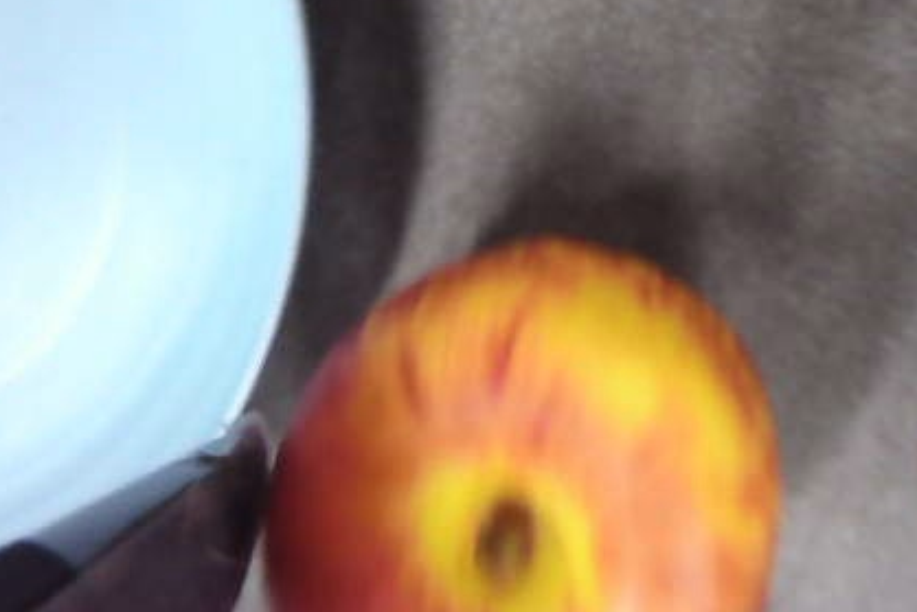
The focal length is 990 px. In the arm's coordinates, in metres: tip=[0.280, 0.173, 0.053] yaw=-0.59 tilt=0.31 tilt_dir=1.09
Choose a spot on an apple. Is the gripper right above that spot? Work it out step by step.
Apple: at (521, 505)
Spot straight below the gripper: (602, 451)
Offset right in the picture ≈ -0.008 m
Offset up in the picture ≈ -0.002 m
Picture right, in the arm's axes = (cos(yaw), sin(yaw)) = (cos(-0.59), sin(-0.59)) = (0.831, -0.556)
Picture up, in the arm's axes = (-sin(yaw), cos(yaw)) = (0.556, 0.831)
Move = offset right × picture right + offset up × picture up = -0.008 × (0.831, -0.556) + (-0.002) × (0.556, 0.831) = (-0.008, 0.003) m
Target = tip + move = (0.280, 0.173) + (-0.008, 0.003) = (0.272, 0.176) m
Distance to move = √((-0.008)² + 0.003²) = 0.009 m
Lined up (within 0.02 m)? 0.009 < 0.02, so yes
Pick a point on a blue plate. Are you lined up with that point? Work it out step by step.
Blue plate: at (60, 130)
Spot straight below the gripper: (602, 451)
Offset right in the picture ≈ -0.096 m
Offset up in the picture ≈ 0.045 m
Picture right, in the arm's axes = (cos(yaw), sin(yaw)) = (cos(-0.59), sin(-0.59)) = (0.831, -0.556)
Picture up, in the arm's axes = (-sin(yaw), cos(yaw)) = (0.556, 0.831)
Move = offset right × picture right + offset up × picture up = -0.096 × (0.831, -0.556) + 0.045 × (0.556, 0.831) = (-0.055, 0.091) m
Target = tip + move = (0.280, 0.173) + (-0.055, 0.091) = (0.225, 0.264) m
Distance to move = √((-0.055)² + 0.091²) = 0.106 m
Lined up (within 0.02 m)? 0.106 ≥ 0.02, so no
